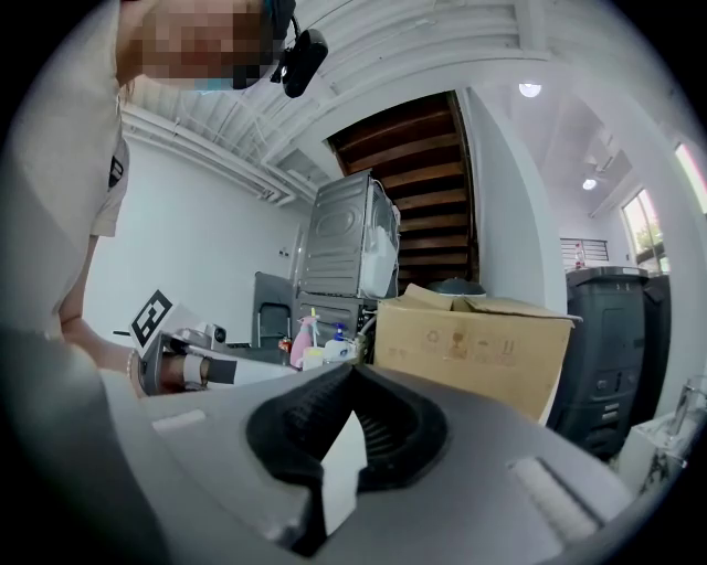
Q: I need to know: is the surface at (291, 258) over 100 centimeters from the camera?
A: yes
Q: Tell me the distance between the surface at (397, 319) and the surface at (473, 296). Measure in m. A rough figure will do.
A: 0.98 meters
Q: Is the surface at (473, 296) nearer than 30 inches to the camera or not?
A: no
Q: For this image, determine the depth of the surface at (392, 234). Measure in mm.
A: 1228 millimeters
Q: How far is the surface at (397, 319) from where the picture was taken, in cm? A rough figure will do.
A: 46 centimeters
